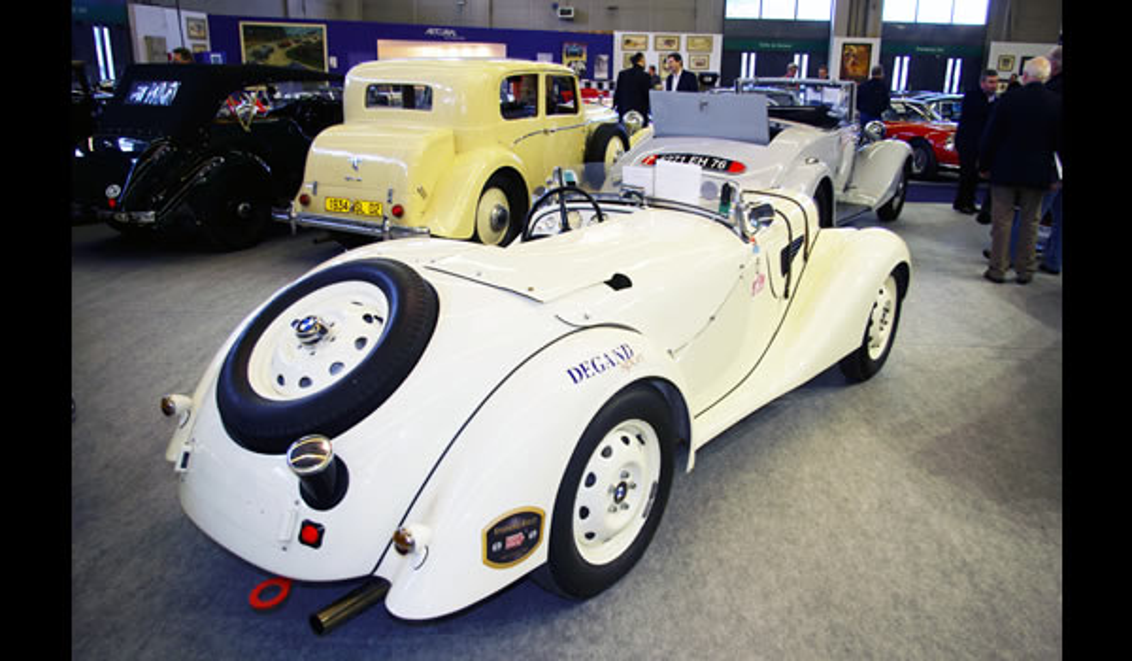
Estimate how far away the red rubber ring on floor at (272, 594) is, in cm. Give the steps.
Edges: (249, 606), (291, 581)
Physical size ≈ 14.5 cm
Apparent size = √((291 − 249)² + (606 − 581)²) = 49 px
Focal length ≈ 710 px
Depth = focal length × physical size / apparent size = 710 × 14.5 / 49 = 210.1 cm
